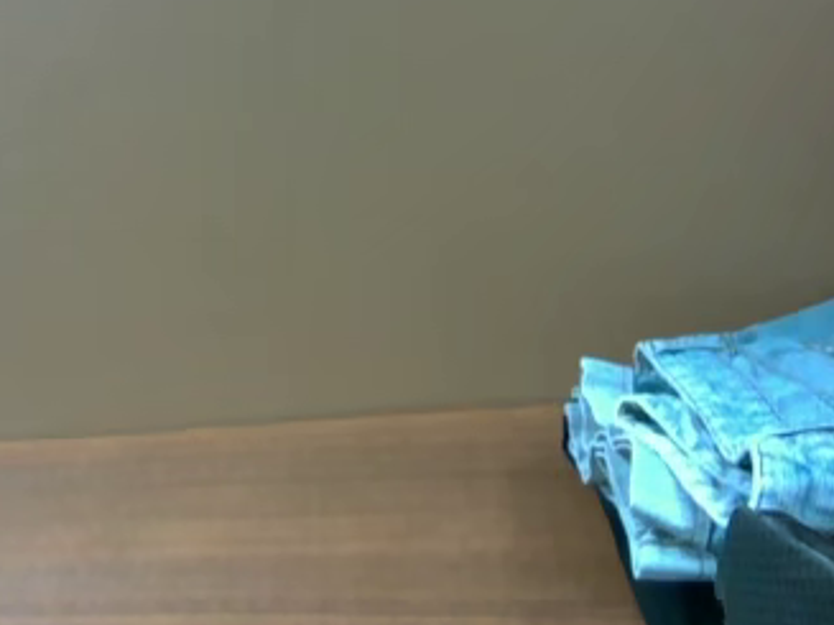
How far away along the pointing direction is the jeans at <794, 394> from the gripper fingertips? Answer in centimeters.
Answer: Approx. 28.8 centimeters.
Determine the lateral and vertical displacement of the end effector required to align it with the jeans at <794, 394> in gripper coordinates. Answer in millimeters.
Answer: It's 235 millimeters to the right and 179 millimeters down in the gripper's frame.
